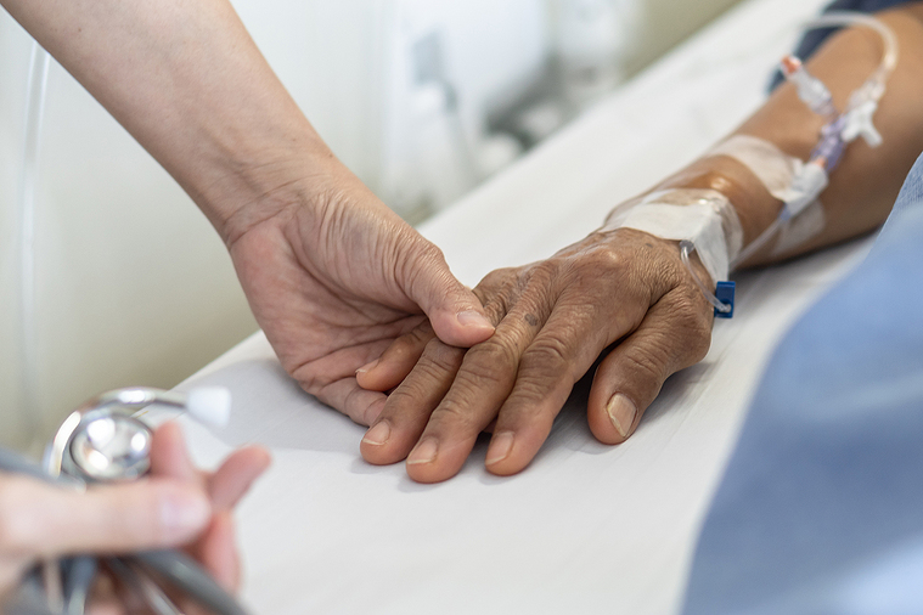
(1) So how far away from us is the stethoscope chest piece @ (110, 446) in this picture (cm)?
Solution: 48.1
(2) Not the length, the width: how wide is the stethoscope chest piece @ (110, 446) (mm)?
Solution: 38
